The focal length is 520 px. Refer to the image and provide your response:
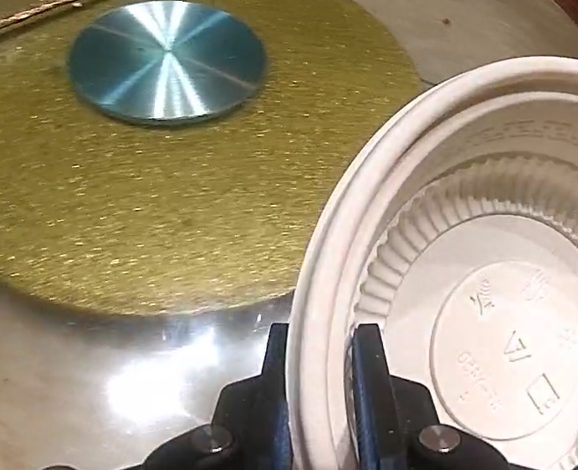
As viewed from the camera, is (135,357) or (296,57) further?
(296,57)

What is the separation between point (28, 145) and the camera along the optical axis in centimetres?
23.4

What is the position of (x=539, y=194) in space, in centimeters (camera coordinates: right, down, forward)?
(7.6, -1.2, 14.3)

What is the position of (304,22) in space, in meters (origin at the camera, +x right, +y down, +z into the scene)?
(0.009, -0.147, 0.335)

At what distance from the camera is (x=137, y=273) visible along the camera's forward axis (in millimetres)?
210

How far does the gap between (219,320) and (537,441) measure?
14.2 centimetres

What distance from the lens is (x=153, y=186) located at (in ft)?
0.774

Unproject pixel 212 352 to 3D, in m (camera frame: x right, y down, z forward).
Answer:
(-0.034, 0.051, 0.219)

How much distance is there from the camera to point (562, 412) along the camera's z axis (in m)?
0.137

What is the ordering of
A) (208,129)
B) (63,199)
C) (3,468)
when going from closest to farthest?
(3,468) < (63,199) < (208,129)

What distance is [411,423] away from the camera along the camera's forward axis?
8.2 centimetres

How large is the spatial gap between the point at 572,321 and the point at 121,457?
0.173 m

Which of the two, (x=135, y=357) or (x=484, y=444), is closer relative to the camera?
(x=484, y=444)

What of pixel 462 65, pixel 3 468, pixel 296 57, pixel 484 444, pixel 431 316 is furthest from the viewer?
pixel 462 65

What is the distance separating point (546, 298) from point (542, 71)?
0.071m

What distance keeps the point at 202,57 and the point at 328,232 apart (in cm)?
22.1

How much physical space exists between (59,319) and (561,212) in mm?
203

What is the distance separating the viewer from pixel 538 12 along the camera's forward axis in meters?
0.495

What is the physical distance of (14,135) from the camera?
0.772 feet

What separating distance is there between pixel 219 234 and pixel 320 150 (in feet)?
0.253

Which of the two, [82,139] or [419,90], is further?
[419,90]

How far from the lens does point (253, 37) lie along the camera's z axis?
0.307 metres

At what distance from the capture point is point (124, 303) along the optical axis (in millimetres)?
202
